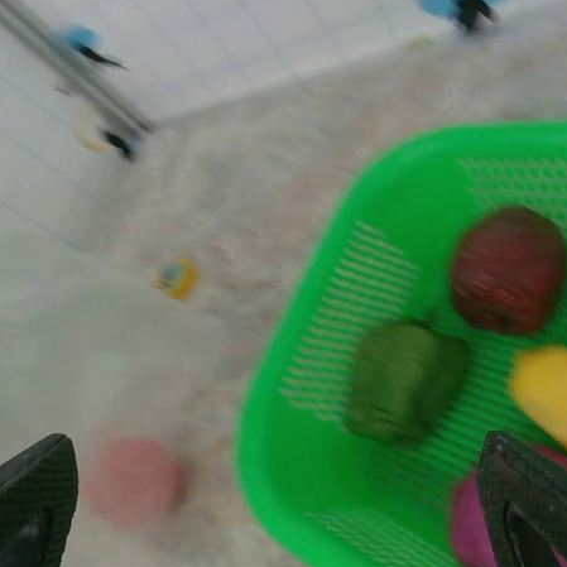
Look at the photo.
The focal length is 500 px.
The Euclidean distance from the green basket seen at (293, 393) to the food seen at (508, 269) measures 0.147 m.
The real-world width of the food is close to 0.061 m.
